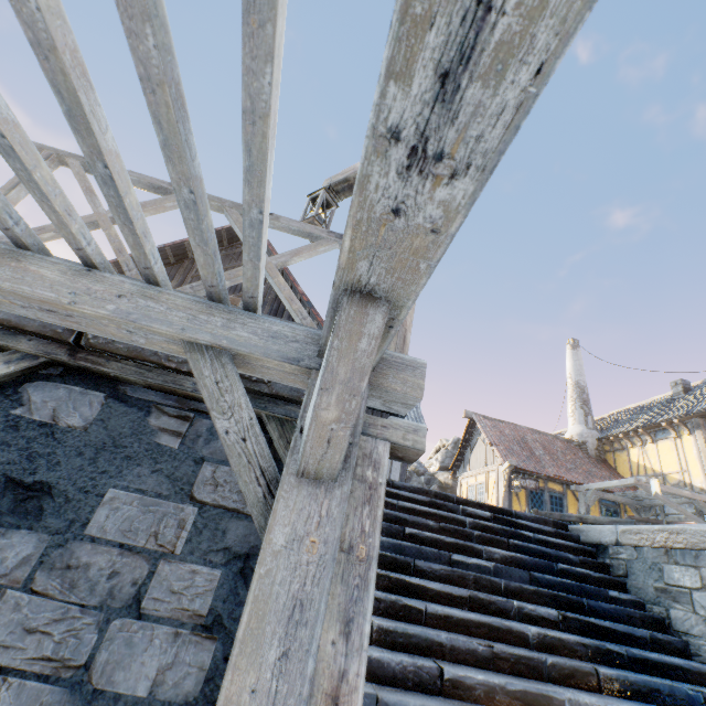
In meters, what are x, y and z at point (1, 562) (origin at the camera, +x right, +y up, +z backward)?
(-1.61, -0.96, -1.62)

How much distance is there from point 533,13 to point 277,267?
8.02 feet

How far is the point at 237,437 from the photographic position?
137cm

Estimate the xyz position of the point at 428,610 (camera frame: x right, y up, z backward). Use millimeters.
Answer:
(774, -2639, -3617)

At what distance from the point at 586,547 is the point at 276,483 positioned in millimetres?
6522

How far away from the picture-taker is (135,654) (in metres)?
1.54

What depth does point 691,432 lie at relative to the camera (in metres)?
13.9

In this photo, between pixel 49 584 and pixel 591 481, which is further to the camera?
pixel 591 481

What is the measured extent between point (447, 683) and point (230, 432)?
322cm

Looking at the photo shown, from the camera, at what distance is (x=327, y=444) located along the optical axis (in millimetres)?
1260

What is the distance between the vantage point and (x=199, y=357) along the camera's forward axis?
148cm

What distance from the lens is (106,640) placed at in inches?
61.0

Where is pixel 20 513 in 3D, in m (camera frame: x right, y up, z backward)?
(-1.64, -0.79, -1.74)

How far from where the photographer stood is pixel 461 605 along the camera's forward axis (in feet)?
12.8

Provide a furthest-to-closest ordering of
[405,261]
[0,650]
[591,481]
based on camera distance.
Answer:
[591,481] > [0,650] > [405,261]

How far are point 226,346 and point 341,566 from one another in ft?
4.10

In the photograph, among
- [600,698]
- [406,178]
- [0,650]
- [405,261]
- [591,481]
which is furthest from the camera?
[591,481]

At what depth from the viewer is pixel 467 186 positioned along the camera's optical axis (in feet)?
2.35

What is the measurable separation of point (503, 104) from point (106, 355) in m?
2.44

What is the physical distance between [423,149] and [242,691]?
4.87 feet

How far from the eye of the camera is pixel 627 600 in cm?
474

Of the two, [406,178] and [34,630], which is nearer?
[406,178]

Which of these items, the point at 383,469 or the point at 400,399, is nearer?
the point at 400,399
